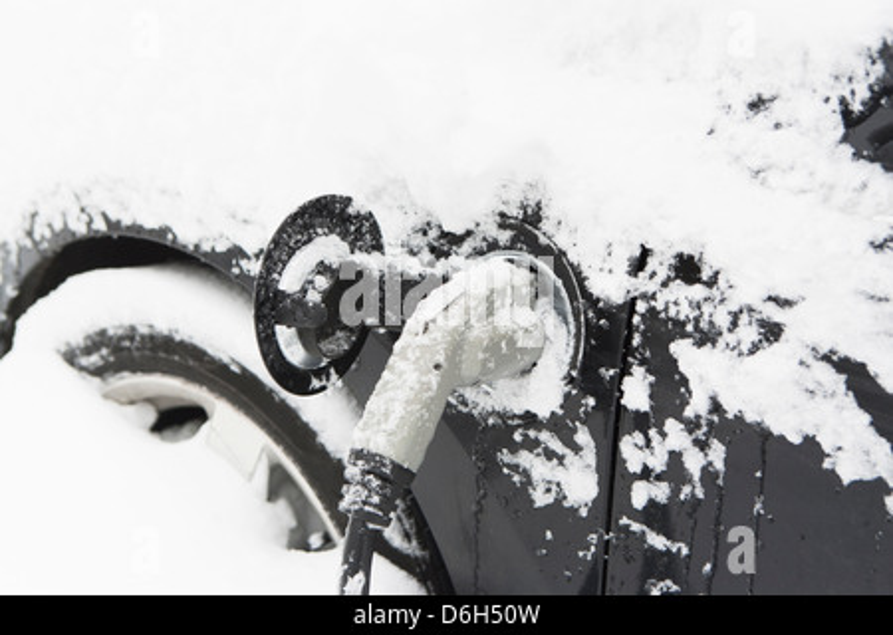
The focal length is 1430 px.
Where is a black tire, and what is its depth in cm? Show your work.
Location: (266, 415)
Opposite edges: (80, 284), (449, 586)
Apparent span = √((449 - 80)² + (586 - 284)²) = 477 px
Actual span ≈ 46.1 cm
Distance = focal length × actual span / apparent span = 1430 × 46.1 / 477 = 138.2 cm
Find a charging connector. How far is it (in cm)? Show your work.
Location: (421, 389)
Opposite edges: (342, 592), (512, 262)
Apparent span = √((512 - 342)² + (592 - 262)²) = 371 px
Actual span ≈ 29.3 cm
Distance = focal length × actual span / apparent span = 1430 × 29.3 / 371 = 112.9 cm
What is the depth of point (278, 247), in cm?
118.6
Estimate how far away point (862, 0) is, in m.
1.049
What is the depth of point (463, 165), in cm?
118.5
